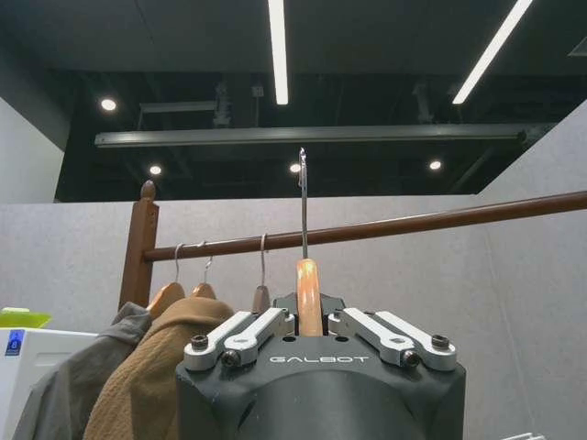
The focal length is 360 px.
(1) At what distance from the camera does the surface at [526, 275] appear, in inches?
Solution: 74.3 in
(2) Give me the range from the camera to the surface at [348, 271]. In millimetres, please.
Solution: 2176 mm
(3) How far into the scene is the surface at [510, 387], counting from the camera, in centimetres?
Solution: 194.0 cm
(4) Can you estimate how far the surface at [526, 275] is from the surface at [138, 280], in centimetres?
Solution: 197.6 cm
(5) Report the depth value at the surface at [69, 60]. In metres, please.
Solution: 3.428 m
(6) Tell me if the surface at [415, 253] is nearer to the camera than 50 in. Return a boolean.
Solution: false
